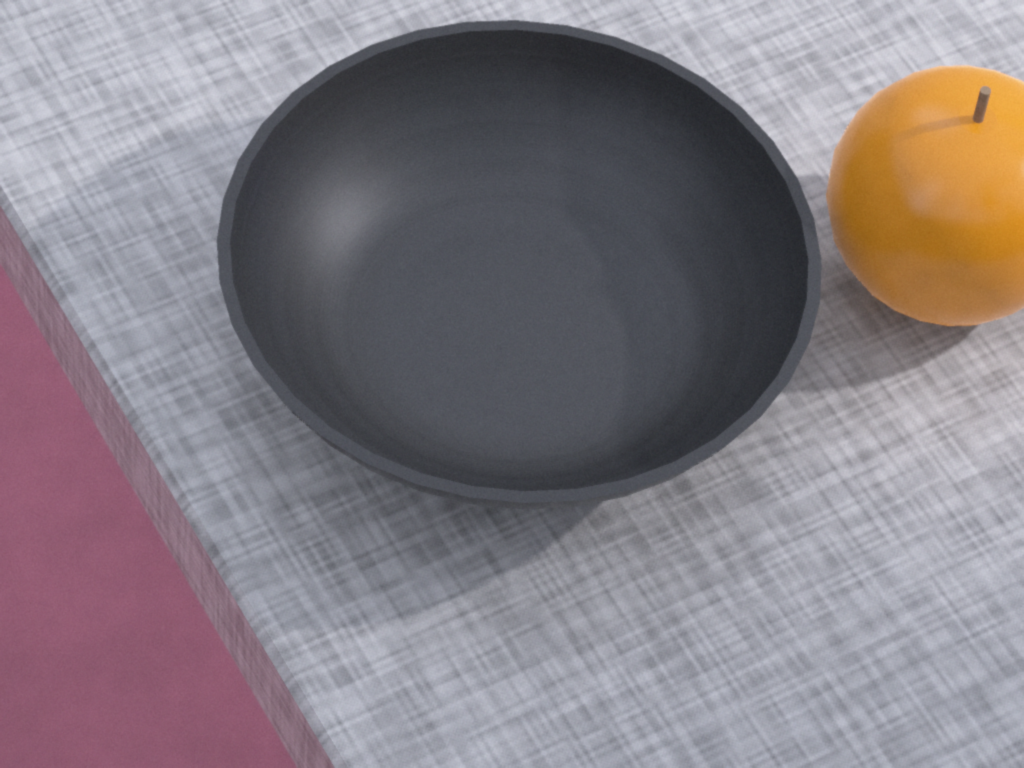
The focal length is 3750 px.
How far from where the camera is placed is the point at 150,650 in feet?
5.38

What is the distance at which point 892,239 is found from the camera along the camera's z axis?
0.85 metres

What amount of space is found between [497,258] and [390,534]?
79 mm

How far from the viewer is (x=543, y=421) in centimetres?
85.4

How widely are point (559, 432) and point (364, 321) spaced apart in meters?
0.05

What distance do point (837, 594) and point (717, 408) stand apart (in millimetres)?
50

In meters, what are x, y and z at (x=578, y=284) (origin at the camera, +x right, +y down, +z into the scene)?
(0.016, -0.023, 0.877)

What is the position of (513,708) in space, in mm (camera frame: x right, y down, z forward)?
(0, 70, 814)

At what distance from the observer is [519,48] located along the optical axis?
885mm

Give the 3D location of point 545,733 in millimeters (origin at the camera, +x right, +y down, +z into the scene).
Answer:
(7, 76, 811)

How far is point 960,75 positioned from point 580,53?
3.56 inches

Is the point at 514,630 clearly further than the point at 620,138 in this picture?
No

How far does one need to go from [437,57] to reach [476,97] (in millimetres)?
14

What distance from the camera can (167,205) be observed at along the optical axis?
2.911 ft

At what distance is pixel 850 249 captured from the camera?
86.0cm

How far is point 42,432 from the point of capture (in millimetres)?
1701

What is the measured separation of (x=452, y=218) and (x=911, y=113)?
113 millimetres

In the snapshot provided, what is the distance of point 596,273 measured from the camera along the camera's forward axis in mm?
879

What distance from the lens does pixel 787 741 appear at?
814mm
